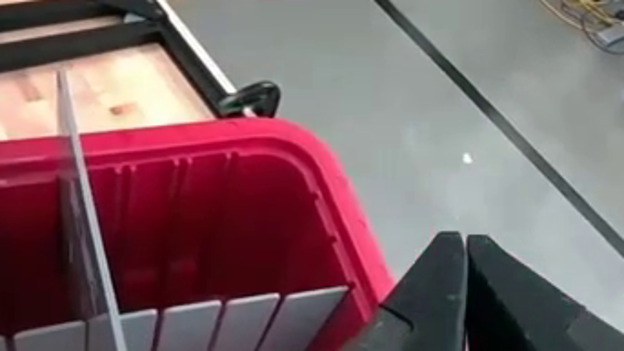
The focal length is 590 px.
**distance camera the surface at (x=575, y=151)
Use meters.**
about 2.174 m

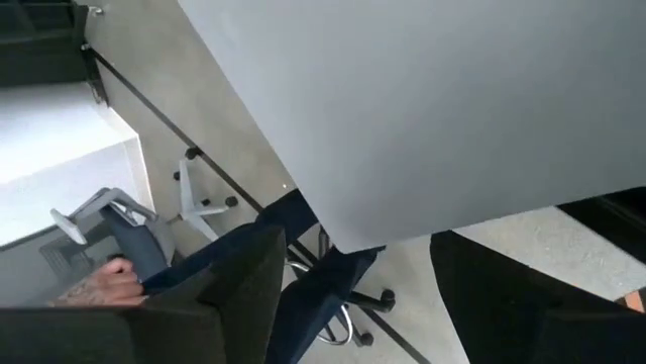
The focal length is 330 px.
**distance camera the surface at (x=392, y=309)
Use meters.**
about 1.326 m

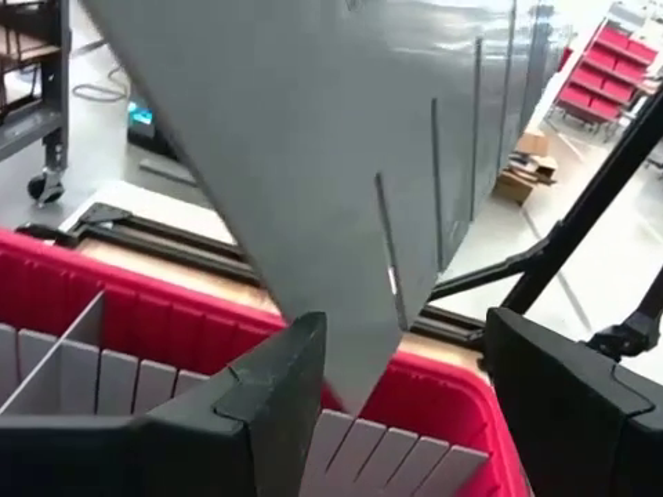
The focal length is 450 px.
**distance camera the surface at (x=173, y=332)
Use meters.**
about 0.448 m

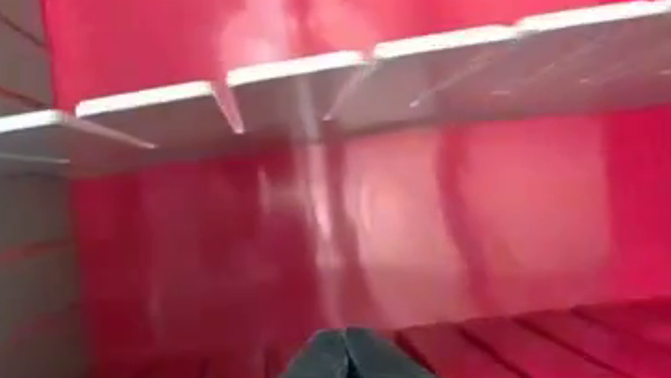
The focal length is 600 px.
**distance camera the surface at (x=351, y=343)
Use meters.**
about 0.094 m

